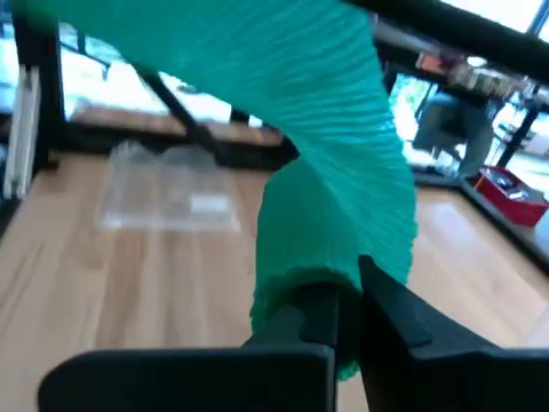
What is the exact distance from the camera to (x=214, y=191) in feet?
1.713

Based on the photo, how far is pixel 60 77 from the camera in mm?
483

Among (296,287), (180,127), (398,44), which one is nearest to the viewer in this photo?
(296,287)

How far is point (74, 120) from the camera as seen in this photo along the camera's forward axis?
550mm

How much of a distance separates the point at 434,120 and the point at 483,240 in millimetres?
2575

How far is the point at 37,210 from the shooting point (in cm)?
42.4

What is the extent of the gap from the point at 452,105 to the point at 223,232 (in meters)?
2.835

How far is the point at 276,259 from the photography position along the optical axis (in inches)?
3.65

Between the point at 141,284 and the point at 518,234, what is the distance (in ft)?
2.016

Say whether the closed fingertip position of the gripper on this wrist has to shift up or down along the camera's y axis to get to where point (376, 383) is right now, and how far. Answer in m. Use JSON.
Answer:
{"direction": "down", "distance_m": 0.018}

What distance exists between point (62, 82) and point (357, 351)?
20.89 inches

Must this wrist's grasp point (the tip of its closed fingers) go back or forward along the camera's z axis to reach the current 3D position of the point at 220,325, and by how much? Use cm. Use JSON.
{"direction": "forward", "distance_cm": 24.2}

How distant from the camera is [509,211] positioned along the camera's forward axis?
8.009 feet

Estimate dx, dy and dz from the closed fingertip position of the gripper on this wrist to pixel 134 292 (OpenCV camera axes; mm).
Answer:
(-152, 62, 253)

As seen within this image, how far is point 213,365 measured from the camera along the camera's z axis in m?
0.036

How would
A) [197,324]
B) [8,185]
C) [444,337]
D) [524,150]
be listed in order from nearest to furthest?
1. [444,337]
2. [197,324]
3. [8,185]
4. [524,150]

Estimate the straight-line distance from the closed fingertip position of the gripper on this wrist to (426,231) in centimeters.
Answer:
51.9

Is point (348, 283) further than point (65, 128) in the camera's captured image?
No

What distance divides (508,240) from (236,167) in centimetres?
48.6

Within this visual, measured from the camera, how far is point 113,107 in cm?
67.5

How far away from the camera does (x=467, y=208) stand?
0.679 metres

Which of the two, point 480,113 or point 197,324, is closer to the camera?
point 197,324

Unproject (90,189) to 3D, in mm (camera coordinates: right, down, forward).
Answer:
(-222, -20, 474)

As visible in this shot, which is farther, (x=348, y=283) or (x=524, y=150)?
(x=524, y=150)

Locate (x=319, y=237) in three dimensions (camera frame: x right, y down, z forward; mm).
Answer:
(12, 8, 93)

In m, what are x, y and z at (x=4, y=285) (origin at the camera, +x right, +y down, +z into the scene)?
(-0.230, 0.068, 0.338)
